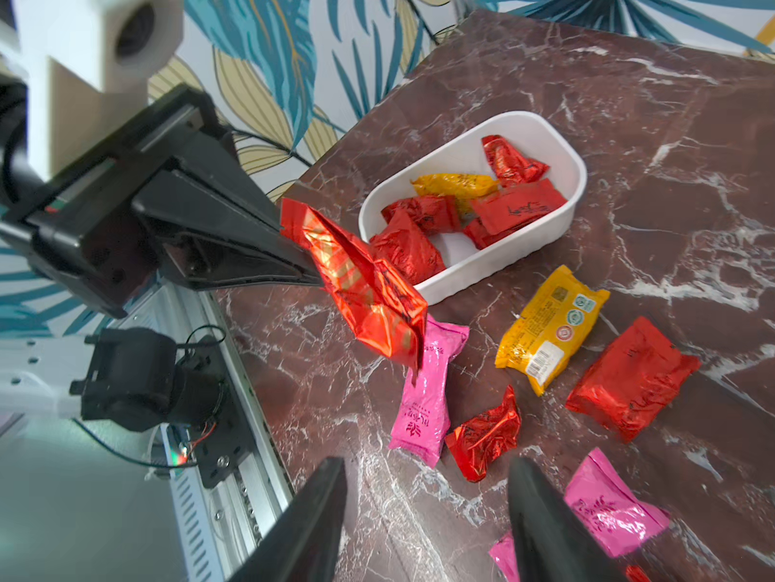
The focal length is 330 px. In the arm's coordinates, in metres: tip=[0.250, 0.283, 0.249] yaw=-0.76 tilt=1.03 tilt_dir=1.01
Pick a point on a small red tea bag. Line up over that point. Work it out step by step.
Small red tea bag: at (482, 439)
Spot straight below the gripper: (507, 489)
Gap right in the picture ~ -0.013 m
Gap up in the picture ~ 0.034 m
Picture right, in the arm's axes = (cos(yaw), sin(yaw)) = (cos(-0.76), sin(-0.76)) = (0.725, -0.689)
Picture up, in the arm's axes = (-sin(yaw), cos(yaw)) = (0.689, 0.725)
Move = gap right * picture right + gap up * picture up = -0.013 * (0.725, -0.689) + 0.034 * (0.689, 0.725) = (0.014, 0.034) m
New position = tip + move = (0.250, 0.283) + (0.014, 0.034) = (0.264, 0.317) m
Distance to move = sqrt(0.014**2 + 0.034**2) = 0.037 m
Lined up before moving (within 0.02 m)? 0.037 >= 0.02, so no
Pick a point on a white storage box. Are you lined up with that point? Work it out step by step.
White storage box: at (524, 128)
Spot straight below the gripper: (507, 489)
Gap right in the picture ~ 0.069 m
Gap up in the picture ~ 0.351 m
Picture right, in the arm's axes = (cos(yaw), sin(yaw)) = (cos(-0.76), sin(-0.76)) = (0.725, -0.689)
Picture up, in the arm's axes = (-sin(yaw), cos(yaw)) = (0.689, 0.725)
Move = gap right * picture right + gap up * picture up = 0.069 * (0.725, -0.689) + 0.351 * (0.689, 0.725) = (0.292, 0.207) m
New position = tip + move = (0.250, 0.283) + (0.292, 0.207) = (0.542, 0.490) m
Distance to move = sqrt(0.292**2 + 0.207**2) = 0.358 m
Lined up (within 0.02 m)? 0.358 >= 0.02, so no
